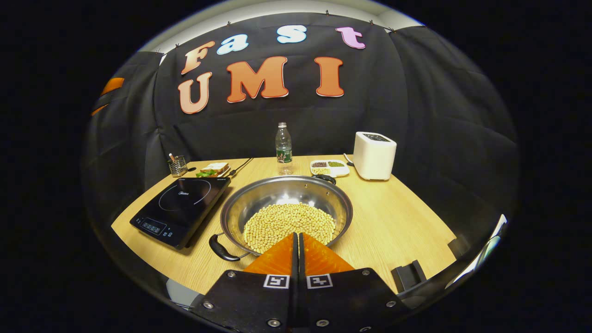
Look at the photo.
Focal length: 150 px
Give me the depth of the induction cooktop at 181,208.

289 millimeters

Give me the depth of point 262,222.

306 millimeters

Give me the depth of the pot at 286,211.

344 millimeters

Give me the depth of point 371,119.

731 millimeters

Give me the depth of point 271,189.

380 millimeters

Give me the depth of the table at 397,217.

292 millimeters

